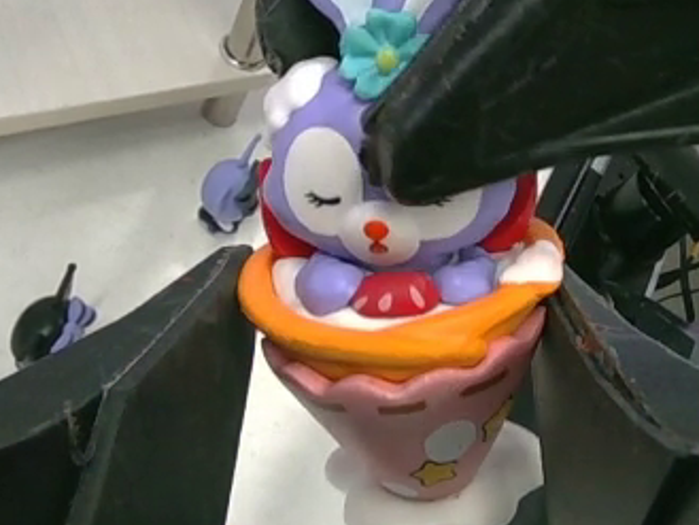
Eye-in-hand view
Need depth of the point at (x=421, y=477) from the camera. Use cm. Approximately 14.7 cm.
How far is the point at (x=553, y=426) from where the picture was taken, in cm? Estimated at 12.1 cm.
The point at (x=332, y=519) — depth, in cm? Its depth is about 47.4 cm.
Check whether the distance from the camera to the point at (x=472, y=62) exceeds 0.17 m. no
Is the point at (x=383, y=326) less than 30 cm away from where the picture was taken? yes
